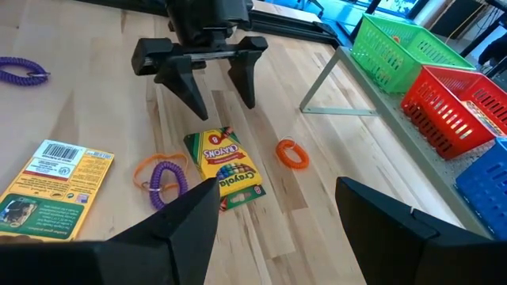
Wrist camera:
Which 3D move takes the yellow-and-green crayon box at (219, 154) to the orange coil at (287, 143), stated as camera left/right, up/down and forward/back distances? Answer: right: 9.9 centimeters, up: 1.4 centimeters, forward: 6.6 centimeters
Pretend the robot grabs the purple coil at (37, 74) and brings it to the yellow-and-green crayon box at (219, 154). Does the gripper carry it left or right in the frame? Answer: right
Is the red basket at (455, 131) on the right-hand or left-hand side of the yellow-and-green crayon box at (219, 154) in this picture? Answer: right
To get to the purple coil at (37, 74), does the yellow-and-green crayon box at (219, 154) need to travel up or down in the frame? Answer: up
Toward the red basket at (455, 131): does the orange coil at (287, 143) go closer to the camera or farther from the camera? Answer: closer
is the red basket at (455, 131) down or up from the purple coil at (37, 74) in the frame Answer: down
